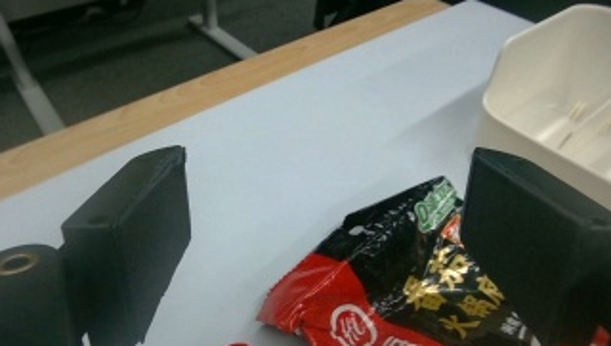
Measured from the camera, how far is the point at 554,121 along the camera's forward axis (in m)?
0.373

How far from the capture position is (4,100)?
1.443 m

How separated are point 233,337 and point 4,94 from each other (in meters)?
1.660

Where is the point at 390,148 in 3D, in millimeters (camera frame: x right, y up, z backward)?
(69, 20, -341)

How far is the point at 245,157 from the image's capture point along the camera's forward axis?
0.322 metres

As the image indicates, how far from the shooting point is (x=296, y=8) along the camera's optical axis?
2.043 metres

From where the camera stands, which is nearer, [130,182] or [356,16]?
[130,182]

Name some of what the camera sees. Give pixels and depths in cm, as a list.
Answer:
- red-and-black packet (392,316): 22.0 cm

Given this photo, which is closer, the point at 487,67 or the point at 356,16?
the point at 487,67

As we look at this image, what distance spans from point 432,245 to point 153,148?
21.8 cm

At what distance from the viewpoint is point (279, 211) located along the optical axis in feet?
0.935

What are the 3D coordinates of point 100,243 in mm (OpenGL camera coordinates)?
(-35, -12, -69)

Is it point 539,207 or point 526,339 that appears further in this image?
point 526,339

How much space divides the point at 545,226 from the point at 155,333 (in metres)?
0.202

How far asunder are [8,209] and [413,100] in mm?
336

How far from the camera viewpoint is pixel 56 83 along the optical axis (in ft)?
4.986

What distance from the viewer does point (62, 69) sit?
1583 millimetres

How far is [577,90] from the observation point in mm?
367
